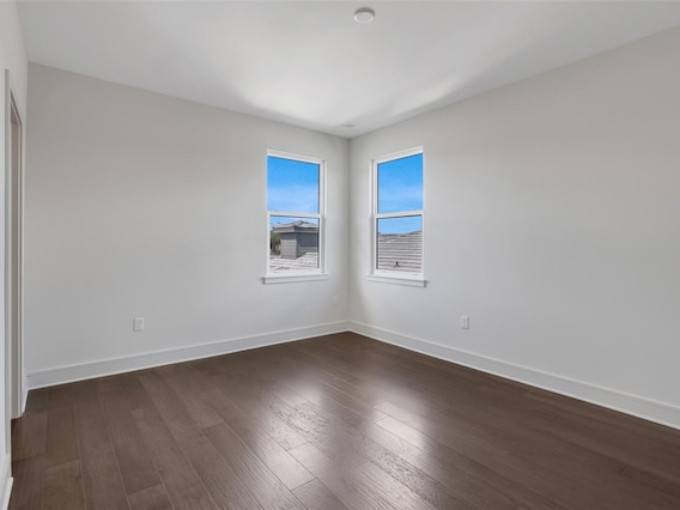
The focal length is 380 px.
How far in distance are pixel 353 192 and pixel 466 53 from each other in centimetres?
248

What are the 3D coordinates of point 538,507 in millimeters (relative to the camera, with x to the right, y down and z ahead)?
(911, 1159, 1737)

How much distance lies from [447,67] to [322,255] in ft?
8.79

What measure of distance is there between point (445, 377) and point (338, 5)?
3010 mm

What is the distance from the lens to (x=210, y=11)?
235 centimetres

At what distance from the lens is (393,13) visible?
7.77 feet

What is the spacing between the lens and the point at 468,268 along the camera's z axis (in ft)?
12.3

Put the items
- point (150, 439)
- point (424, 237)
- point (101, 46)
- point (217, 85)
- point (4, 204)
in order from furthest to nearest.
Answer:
1. point (424, 237)
2. point (217, 85)
3. point (101, 46)
4. point (150, 439)
5. point (4, 204)

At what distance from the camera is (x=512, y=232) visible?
11.1 feet

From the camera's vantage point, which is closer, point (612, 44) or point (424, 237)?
point (612, 44)

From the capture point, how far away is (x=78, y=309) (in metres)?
3.24

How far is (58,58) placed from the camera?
2944 millimetres

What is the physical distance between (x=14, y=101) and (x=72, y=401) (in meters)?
2.10

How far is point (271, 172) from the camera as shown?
14.9ft

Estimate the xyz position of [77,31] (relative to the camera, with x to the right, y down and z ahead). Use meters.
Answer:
(-1.80, -1.53, 2.59)

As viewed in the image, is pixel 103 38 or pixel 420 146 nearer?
pixel 103 38

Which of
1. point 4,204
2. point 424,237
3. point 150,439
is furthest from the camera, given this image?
point 424,237

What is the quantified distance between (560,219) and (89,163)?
4.00 metres

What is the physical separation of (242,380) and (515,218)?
2806 mm

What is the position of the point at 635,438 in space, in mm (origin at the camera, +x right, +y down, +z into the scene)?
(1838, 1145, 2353)

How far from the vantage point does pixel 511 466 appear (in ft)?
6.74

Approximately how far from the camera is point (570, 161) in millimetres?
3002

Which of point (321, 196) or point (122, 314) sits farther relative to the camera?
point (321, 196)
